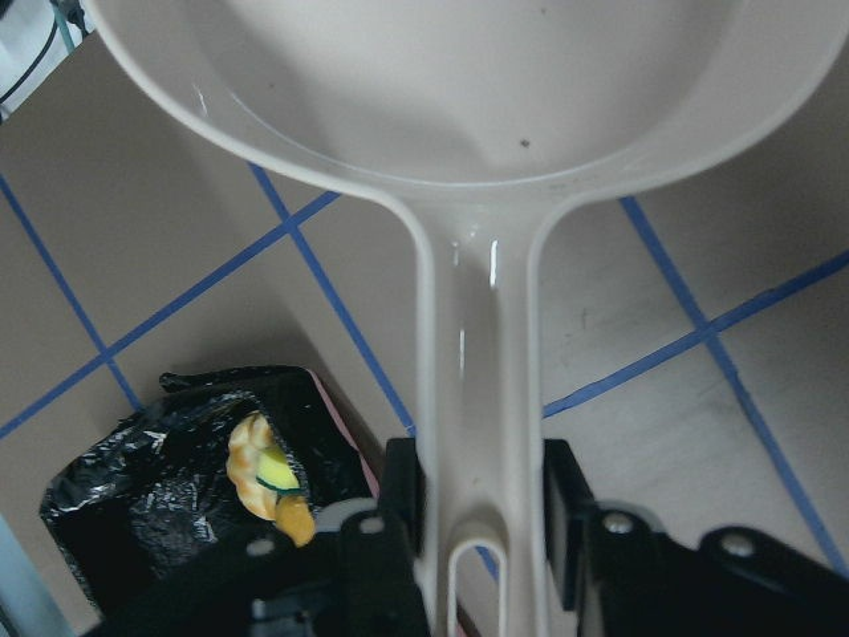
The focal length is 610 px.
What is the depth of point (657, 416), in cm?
44.8
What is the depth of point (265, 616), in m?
0.102
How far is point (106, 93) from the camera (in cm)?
52.4
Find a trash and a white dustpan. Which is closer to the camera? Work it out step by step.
Trash: pixel (149, 496), depth ≈ 52.1 cm
White dustpan: pixel (482, 118), depth ≈ 20.9 cm
Depths: 20.9 < 52.1
Answer: white dustpan
